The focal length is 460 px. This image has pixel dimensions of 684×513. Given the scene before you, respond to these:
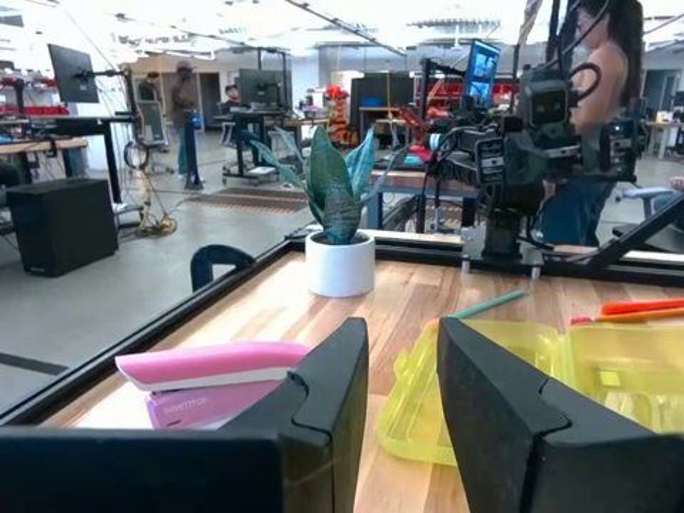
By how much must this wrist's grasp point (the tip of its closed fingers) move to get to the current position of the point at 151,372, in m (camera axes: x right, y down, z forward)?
(-0.147, 0.060, 0.216)

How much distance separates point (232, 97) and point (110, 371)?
477.6 cm

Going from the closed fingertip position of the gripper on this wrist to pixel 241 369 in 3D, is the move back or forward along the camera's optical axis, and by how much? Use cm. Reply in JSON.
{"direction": "forward", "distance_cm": 24.4}

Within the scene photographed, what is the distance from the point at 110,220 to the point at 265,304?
10.368 ft

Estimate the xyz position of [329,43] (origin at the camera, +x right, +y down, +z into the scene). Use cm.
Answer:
(-11.4, -212.3, 461.8)

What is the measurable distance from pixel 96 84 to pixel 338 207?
3.973 metres

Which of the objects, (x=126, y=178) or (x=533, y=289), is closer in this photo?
(x=533, y=289)

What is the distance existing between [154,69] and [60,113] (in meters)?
1.245

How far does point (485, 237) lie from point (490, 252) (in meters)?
0.080

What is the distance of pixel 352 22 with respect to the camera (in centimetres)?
451.1

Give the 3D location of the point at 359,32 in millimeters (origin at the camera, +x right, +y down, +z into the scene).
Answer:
(180, -2189, 4502)

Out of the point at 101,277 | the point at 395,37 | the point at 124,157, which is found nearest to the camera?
the point at 101,277

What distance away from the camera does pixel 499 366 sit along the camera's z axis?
77mm

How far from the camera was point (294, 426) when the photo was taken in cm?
5.9

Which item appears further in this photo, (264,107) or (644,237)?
(264,107)

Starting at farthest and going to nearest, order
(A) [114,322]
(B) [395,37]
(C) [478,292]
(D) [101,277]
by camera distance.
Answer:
(B) [395,37]
(D) [101,277]
(A) [114,322]
(C) [478,292]

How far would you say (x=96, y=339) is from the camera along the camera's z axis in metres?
2.202

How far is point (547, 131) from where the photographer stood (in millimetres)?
544

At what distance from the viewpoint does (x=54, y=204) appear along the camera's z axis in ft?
9.616

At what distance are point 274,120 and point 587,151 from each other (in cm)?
442.6

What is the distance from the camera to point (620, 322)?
54.4 centimetres

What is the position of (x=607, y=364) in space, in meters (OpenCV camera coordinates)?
(0.271, 0.110, 0.452)

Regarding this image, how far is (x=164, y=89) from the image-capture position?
464.1 centimetres

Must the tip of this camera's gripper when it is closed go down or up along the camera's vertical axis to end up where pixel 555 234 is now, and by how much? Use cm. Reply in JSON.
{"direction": "up", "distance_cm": 5.6}

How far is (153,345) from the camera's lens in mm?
510

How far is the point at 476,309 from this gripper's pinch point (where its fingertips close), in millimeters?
503

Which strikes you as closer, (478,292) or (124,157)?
(478,292)
